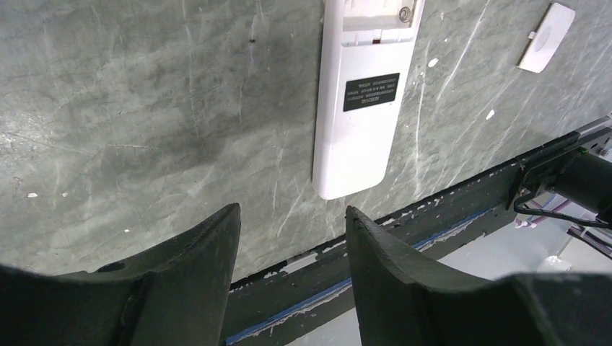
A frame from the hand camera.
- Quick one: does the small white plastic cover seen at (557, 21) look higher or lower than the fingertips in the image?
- higher
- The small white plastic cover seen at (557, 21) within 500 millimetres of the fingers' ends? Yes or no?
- yes
